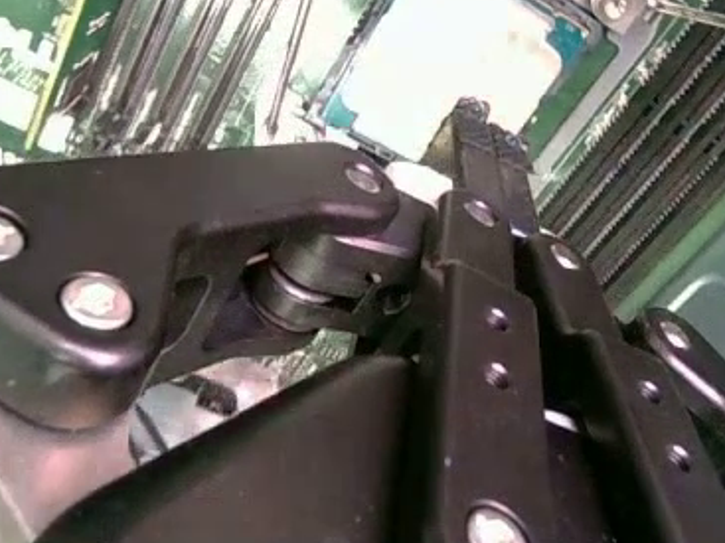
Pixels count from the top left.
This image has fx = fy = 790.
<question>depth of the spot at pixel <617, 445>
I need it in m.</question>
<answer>about 0.085 m</answer>
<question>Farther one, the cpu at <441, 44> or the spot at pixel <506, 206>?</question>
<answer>the cpu at <441, 44></answer>
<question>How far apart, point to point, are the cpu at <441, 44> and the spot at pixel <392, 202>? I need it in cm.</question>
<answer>about 8.1 cm</answer>
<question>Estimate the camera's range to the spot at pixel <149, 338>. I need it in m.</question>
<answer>about 0.072 m</answer>
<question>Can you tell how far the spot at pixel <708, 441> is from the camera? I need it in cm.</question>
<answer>about 10.6 cm</answer>
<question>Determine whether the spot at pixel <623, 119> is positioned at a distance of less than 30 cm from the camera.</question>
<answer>yes</answer>
